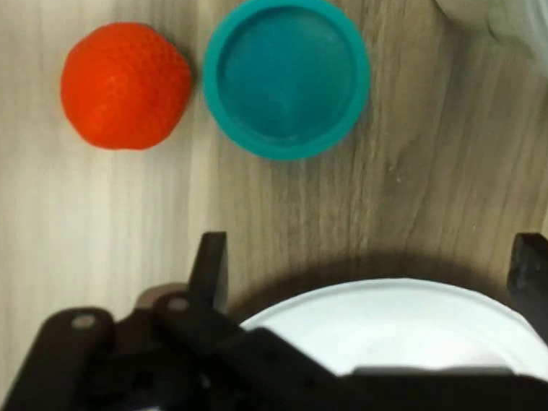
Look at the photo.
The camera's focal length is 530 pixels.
Teleop here, how wide is the dimpled red-orange ball so I can set the jaws? I need it in millimeters. Roughly is fine. 44 mm
Of the two, the dimpled red-orange ball and the wood tabletop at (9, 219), which is closest to the camera? the dimpled red-orange ball
